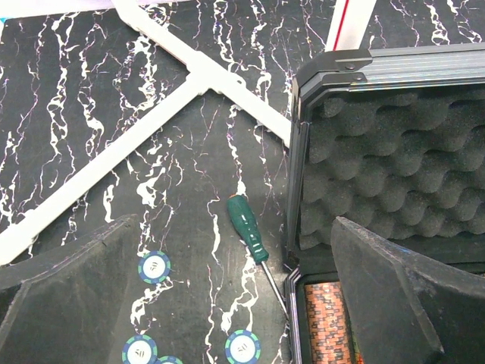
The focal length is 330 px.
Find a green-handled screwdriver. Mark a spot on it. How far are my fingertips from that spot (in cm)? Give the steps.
Where the fingertips would meet: at (233, 224), depth ≈ 14.9 cm
Green-handled screwdriver: at (241, 215), depth ≈ 40.0 cm
Forward = object depth - fingertip depth = 40.0 - 14.9 = 25.1 cm
Right of the fingertips ≈ 0.5 cm
Down from the fingertips ≈ 2.0 cm
Straight-line distance = √(forward² + right² + down²) = √(25.1² + 0.5² + 2.0²) = 25.2 cm
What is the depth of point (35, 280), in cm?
7.6
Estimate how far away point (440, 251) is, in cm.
33.7
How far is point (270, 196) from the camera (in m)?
0.43
